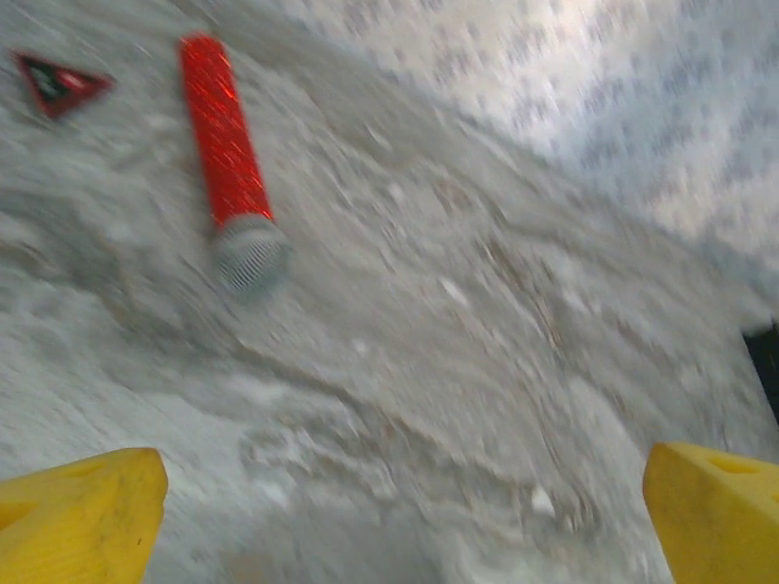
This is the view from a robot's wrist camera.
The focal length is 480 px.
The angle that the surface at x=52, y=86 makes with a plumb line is 86 degrees.
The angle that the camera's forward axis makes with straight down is 41 degrees.
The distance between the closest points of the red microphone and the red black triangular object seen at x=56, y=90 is 48 mm.
